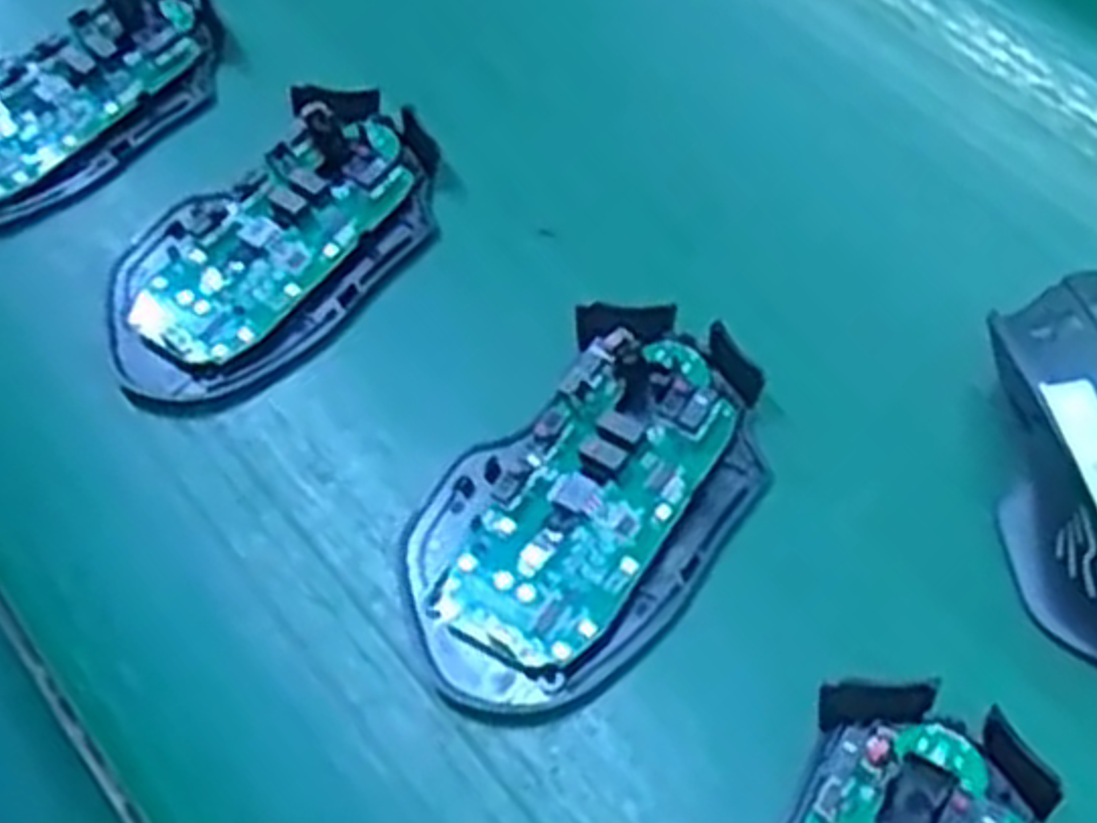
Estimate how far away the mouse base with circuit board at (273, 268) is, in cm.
45.1
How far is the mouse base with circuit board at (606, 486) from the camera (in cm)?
39.0
